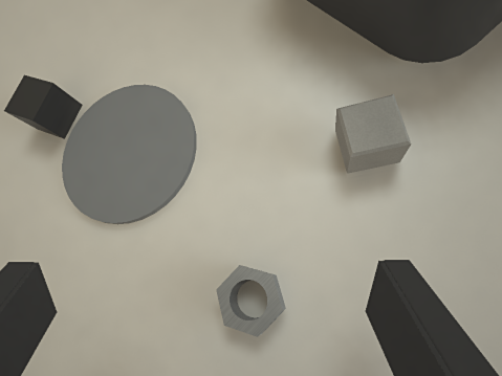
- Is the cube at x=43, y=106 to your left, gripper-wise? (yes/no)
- Yes.
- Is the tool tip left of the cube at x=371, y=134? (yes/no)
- Yes.
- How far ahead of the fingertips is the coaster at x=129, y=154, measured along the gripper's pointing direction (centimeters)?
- 10.1 centimeters.
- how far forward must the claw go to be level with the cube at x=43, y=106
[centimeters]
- 11.6 centimeters.
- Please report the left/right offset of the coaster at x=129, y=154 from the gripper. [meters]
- Left by 0.052 meters.
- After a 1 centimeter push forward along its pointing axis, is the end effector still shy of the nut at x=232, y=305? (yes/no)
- Yes.
